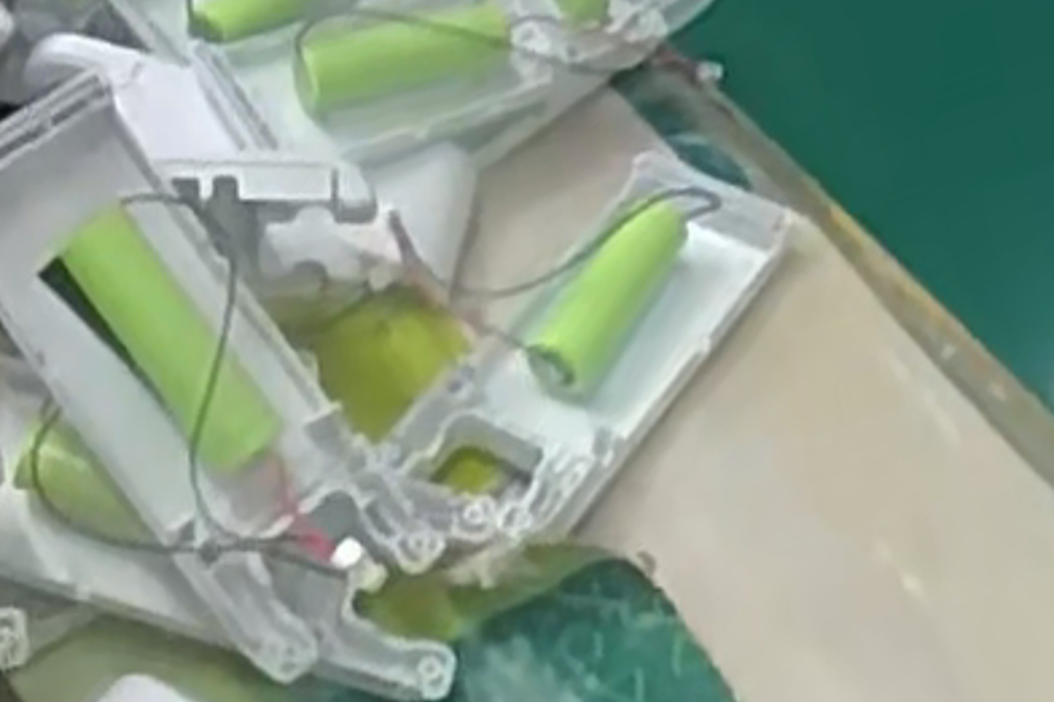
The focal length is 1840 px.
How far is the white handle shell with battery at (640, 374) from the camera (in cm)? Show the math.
Edges: (734, 187), (455, 546)
Real size ≈ 9.0 cm
Apparent size = √((734 − 455)² + (546 − 187)²) = 455 px
Depth = focal length × real size ÷ apparent size = 1840 × 9.0 ÷ 455 = 36.4 cm
